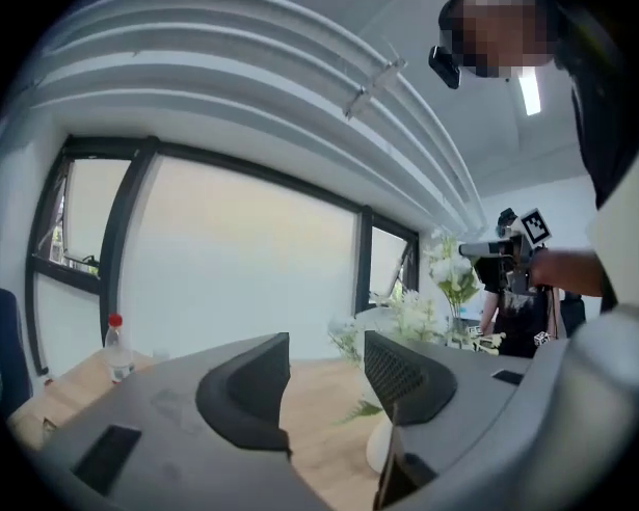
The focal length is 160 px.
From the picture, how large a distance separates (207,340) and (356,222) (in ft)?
4.230

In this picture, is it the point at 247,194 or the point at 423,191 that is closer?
the point at 247,194

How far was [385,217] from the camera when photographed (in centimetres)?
139.9

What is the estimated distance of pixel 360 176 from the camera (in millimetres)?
888

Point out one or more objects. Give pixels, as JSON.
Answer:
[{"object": "pale vase", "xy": [381, 446]}]

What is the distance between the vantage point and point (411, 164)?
96.7 cm

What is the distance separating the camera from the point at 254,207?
84.7cm

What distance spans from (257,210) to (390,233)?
128.2cm

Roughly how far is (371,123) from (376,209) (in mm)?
700

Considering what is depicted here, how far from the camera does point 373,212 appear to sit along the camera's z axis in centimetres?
130.0

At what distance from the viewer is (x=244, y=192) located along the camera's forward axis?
0.818 meters

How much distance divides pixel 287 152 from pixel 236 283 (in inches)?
29.14

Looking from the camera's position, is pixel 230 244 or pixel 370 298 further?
pixel 370 298

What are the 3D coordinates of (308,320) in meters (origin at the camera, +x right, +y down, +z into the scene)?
(-0.075, 0.422, 0.971)

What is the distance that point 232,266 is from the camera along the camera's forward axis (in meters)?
0.772

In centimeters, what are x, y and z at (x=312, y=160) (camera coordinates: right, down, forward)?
(-4.1, -52.1, 78.3)

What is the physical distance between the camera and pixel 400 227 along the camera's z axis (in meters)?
1.546
